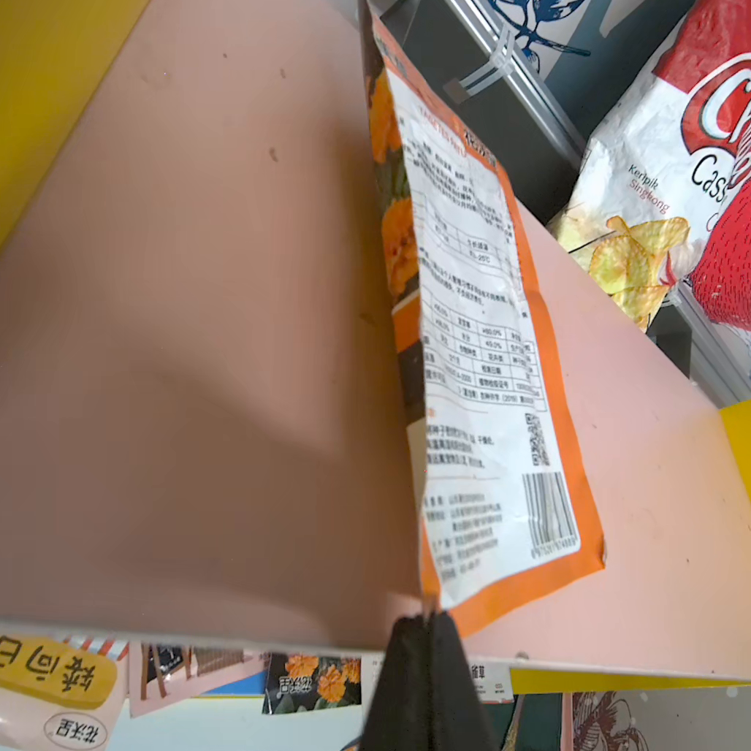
### How far ahead, along the approach direction, is the bag at pixel (679,141) from the gripper fingers in inches? Return JSON.
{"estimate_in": 10.4}

### For the tool to point directly at the bag at pixel (679,141), does it move up or down in the camera picture? Return JSON.
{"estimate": "up"}

### Which way should the end effector shift to line up with the bag at pixel (679,141), left or right? Return JSON.
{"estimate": "right"}

